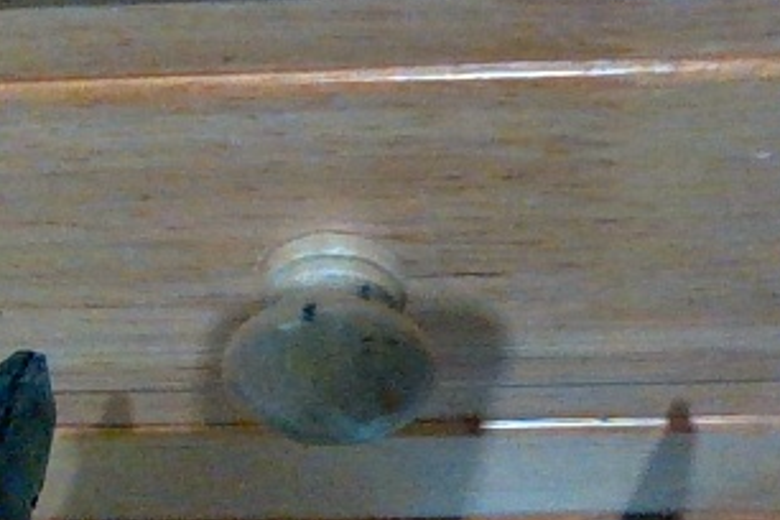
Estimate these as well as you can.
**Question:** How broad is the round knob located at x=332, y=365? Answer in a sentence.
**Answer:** The true width of the round knob located at x=332, y=365 is 0.020 m.

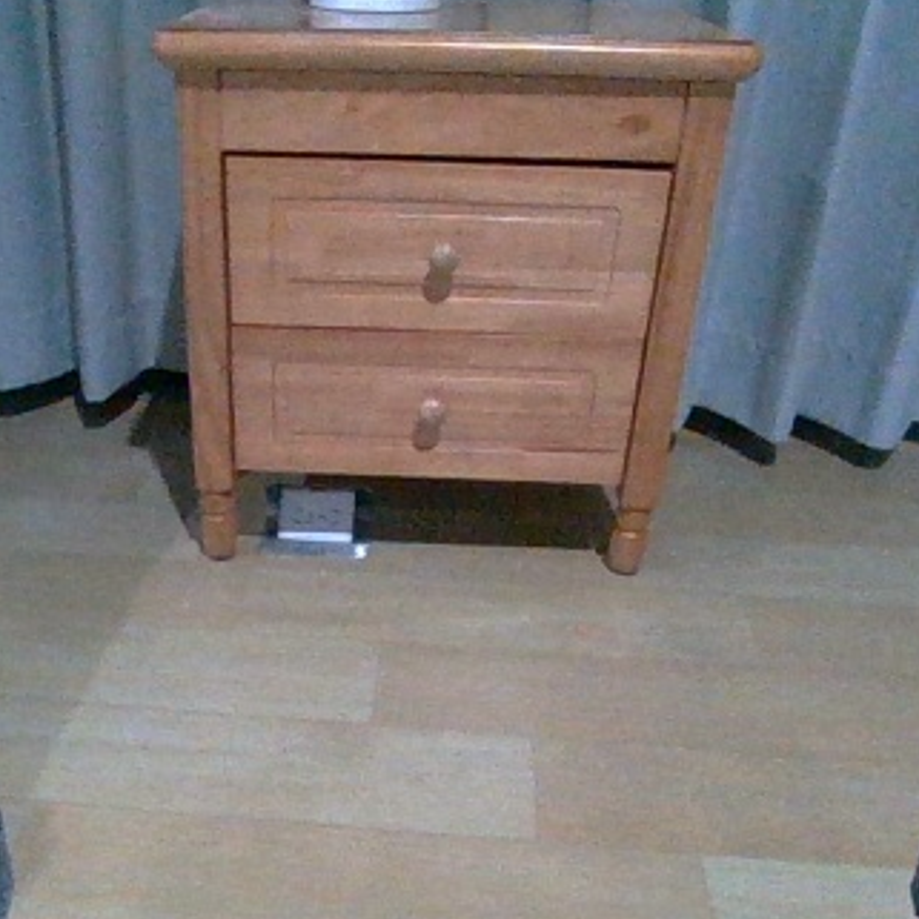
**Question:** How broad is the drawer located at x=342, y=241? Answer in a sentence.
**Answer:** The true width of the drawer located at x=342, y=241 is 0.136 m.

